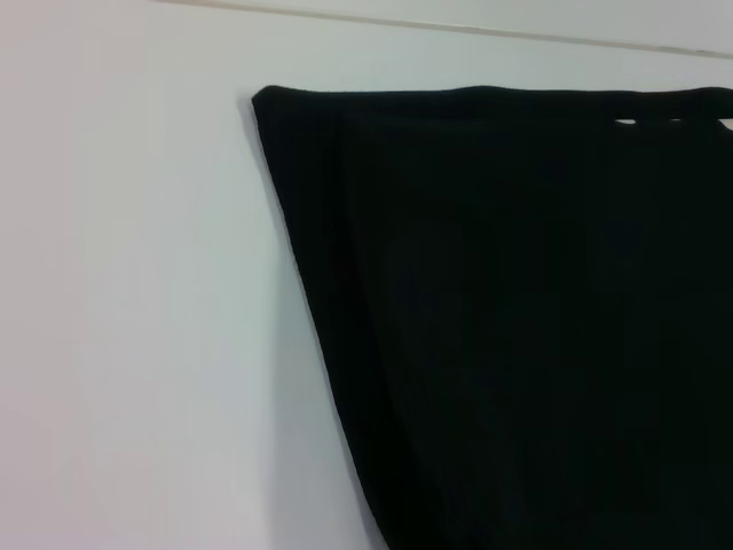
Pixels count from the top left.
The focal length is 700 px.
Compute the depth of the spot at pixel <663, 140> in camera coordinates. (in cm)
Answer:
38.0 centimeters
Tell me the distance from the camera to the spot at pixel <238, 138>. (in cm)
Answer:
29.1 centimeters
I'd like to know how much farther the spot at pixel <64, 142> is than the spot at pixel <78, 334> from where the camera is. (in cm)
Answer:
3.7 centimeters
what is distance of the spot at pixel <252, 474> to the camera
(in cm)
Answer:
22.0 centimeters
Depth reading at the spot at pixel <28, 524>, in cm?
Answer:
19.4 centimeters
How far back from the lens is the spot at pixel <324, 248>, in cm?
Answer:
27.0 centimeters
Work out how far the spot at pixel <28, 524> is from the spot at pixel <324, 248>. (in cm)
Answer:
13.5 centimeters
